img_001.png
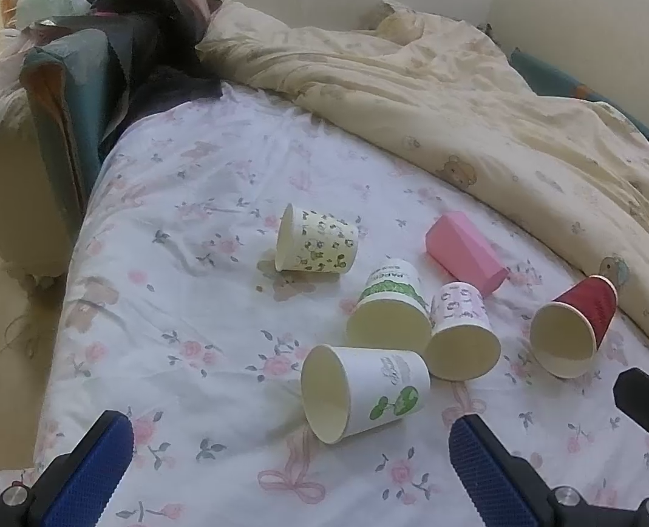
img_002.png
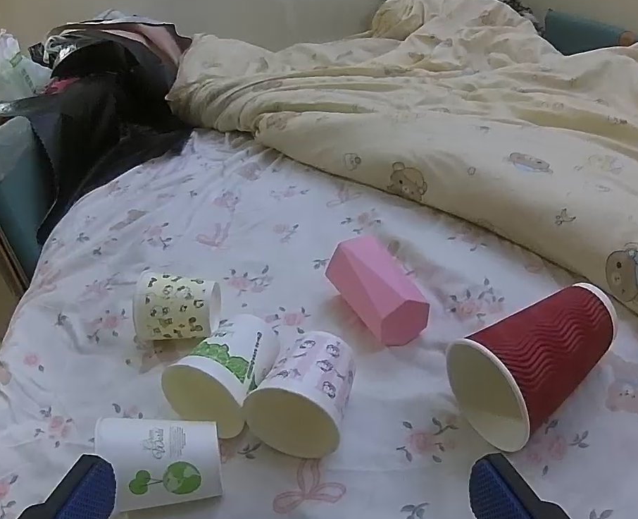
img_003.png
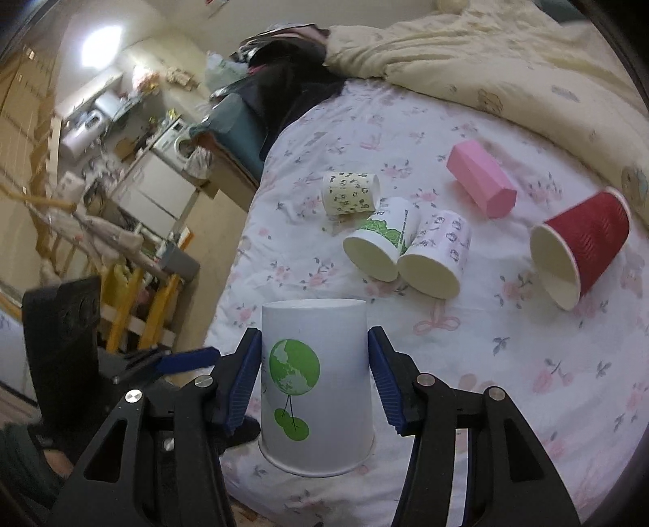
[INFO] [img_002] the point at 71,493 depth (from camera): 7.8 centimetres
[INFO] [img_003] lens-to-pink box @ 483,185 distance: 22.6 centimetres
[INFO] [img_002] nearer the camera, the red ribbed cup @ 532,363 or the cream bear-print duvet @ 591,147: The red ribbed cup
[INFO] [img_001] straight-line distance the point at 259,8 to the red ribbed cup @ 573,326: 146.9 centimetres
